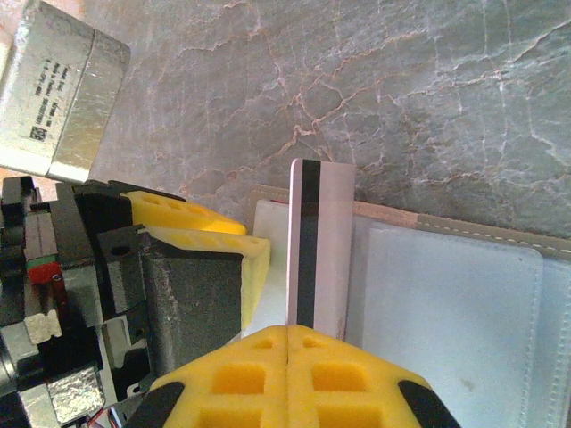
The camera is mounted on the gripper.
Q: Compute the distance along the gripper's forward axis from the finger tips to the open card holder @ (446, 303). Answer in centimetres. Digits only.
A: 2.2
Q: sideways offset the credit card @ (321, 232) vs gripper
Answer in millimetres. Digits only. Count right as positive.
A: +11
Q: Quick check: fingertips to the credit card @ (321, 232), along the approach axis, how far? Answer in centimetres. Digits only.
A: 3.6
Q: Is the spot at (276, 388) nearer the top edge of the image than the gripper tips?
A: no
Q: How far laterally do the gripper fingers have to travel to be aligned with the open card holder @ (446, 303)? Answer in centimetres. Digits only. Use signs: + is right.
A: +5.2
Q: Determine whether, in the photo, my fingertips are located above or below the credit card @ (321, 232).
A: below
